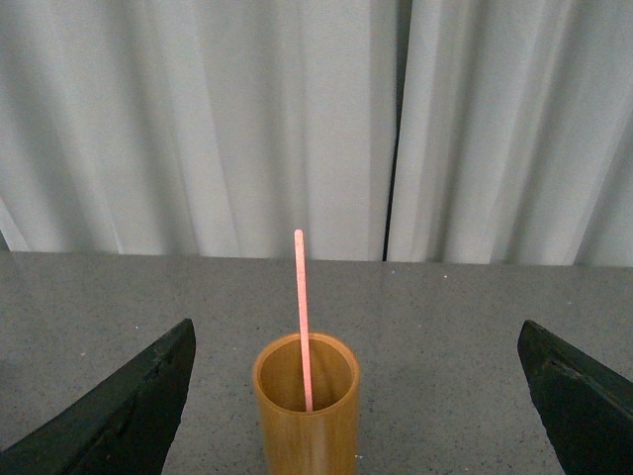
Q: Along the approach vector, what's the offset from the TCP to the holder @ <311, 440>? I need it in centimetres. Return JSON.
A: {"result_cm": 9}
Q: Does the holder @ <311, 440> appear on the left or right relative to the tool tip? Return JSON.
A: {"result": "left"}
